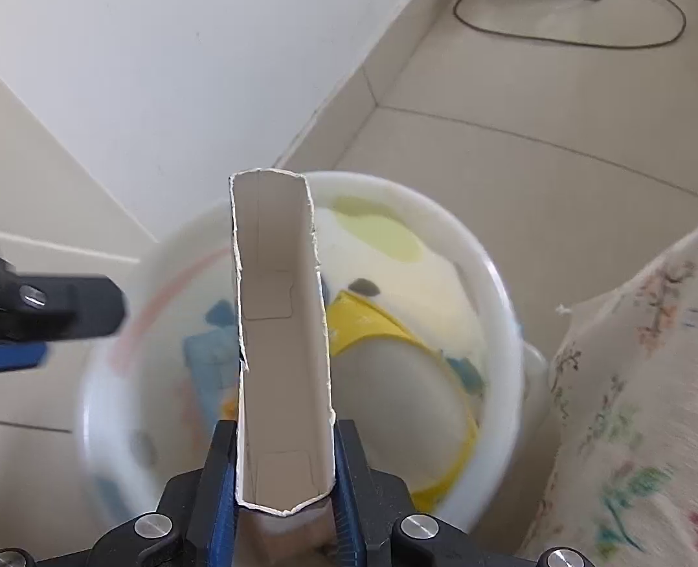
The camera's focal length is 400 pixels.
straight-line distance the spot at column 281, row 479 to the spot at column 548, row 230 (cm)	53
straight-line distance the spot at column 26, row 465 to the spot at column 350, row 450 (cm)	27
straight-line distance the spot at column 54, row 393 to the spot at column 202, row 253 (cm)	15
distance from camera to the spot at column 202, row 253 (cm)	23
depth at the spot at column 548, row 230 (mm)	524
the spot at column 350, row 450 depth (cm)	10
